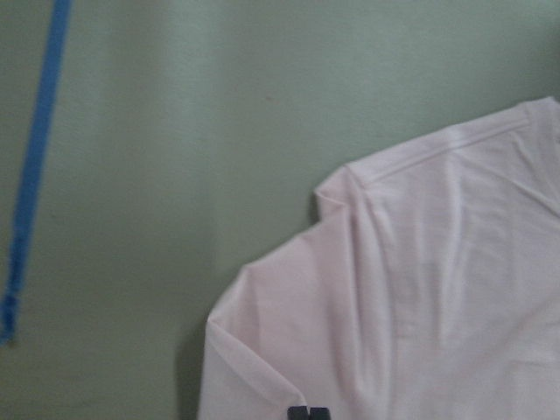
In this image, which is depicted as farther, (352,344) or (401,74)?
(401,74)

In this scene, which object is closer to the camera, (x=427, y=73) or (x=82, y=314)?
(x=82, y=314)

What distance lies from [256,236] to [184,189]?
0.047 metres

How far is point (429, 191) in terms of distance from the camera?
0.248 m

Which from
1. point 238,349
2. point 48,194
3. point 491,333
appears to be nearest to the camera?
point 238,349

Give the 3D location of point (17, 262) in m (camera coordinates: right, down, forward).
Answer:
(-0.131, 0.025, 0.202)

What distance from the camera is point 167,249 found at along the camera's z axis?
0.706ft

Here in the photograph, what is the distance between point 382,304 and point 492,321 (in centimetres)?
6.8

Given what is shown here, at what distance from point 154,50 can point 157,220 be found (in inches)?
3.92

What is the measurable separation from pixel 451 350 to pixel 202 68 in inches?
8.49

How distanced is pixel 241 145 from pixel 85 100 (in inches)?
3.47

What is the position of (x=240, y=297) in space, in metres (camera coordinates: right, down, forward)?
(-0.021, 0.045, 0.216)

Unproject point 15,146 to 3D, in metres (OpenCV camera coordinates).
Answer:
(-0.138, -0.034, 0.211)

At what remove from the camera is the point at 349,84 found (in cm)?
25.2

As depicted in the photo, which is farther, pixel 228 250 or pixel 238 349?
pixel 228 250

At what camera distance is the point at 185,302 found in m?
0.212

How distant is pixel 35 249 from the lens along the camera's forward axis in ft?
0.669

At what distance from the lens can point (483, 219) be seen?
0.823 feet

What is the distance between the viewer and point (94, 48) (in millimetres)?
228

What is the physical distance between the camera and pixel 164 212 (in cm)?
21.9

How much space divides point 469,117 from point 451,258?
93mm

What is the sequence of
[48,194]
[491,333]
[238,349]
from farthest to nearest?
[491,333] → [48,194] → [238,349]

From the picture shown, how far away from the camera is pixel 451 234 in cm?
24.5
